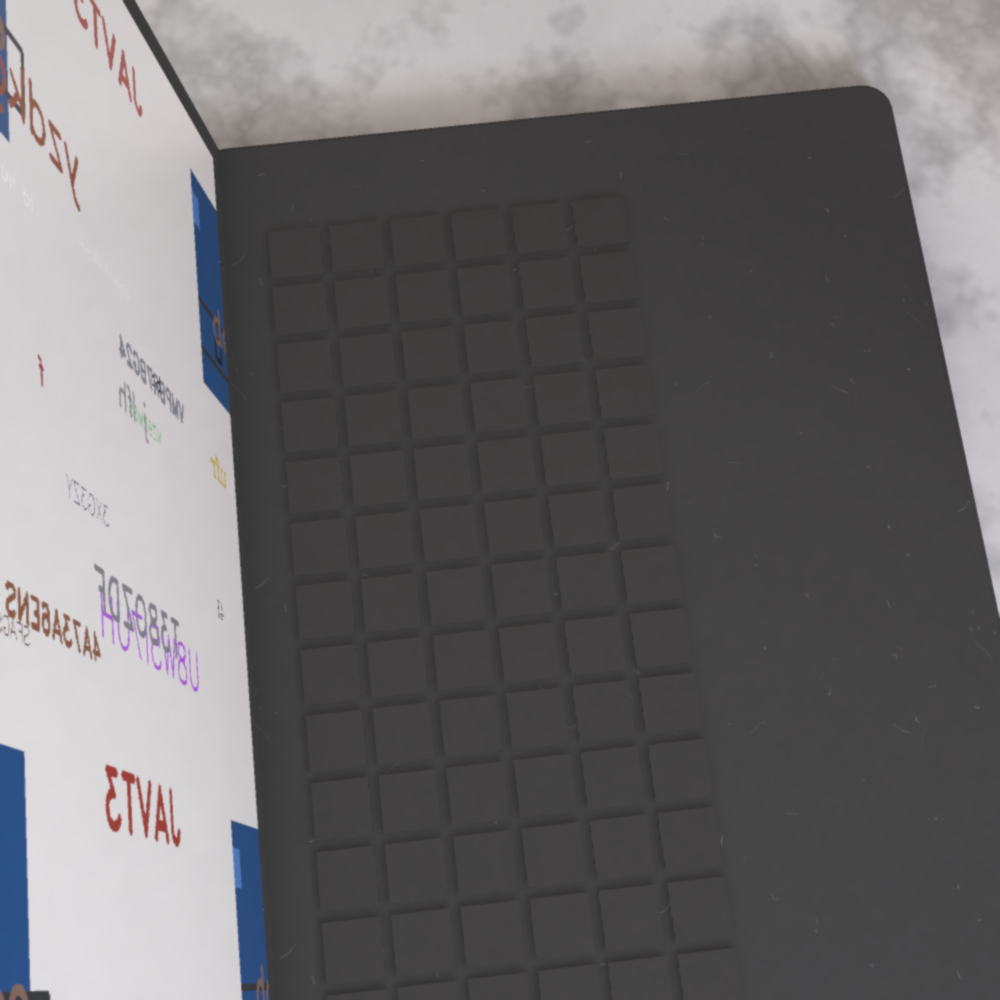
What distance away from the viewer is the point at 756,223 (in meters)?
0.495

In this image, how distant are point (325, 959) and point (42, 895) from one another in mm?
165

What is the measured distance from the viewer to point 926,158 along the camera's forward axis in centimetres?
51.6

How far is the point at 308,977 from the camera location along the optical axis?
42.9 centimetres

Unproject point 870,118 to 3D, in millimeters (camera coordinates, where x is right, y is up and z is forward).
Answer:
(118, 122, 506)

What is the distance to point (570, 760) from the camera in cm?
44.5

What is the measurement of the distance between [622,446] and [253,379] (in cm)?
11.3

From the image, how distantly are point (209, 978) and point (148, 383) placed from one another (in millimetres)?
142

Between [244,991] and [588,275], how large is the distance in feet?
0.760

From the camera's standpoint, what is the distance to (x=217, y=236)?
48.4cm

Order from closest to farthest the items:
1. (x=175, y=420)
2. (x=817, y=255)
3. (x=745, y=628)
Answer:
1. (x=175, y=420)
2. (x=745, y=628)
3. (x=817, y=255)

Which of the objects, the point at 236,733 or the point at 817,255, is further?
the point at 817,255

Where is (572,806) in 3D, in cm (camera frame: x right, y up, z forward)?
(2.0, -8.5, 44.1)

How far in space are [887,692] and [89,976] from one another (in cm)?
24.7

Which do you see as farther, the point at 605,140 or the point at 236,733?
the point at 605,140

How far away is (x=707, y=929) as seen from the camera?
1.416 feet

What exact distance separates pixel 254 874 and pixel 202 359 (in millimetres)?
142

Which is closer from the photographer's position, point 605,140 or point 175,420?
point 175,420

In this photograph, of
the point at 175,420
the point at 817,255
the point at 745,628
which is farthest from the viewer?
the point at 817,255

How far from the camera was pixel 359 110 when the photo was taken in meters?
0.521

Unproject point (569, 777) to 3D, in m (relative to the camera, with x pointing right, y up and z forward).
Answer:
(0.019, -0.078, 0.444)

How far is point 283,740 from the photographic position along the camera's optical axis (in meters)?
0.448

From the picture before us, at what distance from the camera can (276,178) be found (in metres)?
0.500
